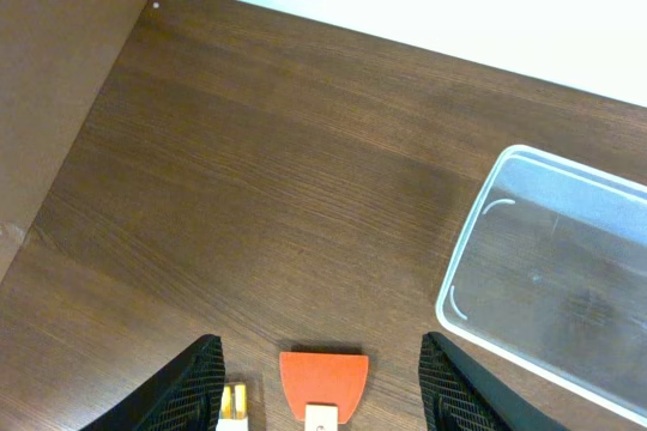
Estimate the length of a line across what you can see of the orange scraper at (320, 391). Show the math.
Actual size ≈ 8.5 cm
Edges: (284, 390), (362, 393)
Size in pixels = √((362 - 284)² + (393 - 390)²) = 78 px
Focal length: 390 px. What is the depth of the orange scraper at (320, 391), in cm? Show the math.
Depth = focal length × actual size / size in pixels = 390 × 8.5 / 78 = 42.5 cm
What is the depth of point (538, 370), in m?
0.407
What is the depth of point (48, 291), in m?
0.512
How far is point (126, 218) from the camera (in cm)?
51.8
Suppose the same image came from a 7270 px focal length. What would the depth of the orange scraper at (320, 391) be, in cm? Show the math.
Depth = focal length × actual size / size in pixels = 7270 × 8.5 / 78 = 792.2 cm
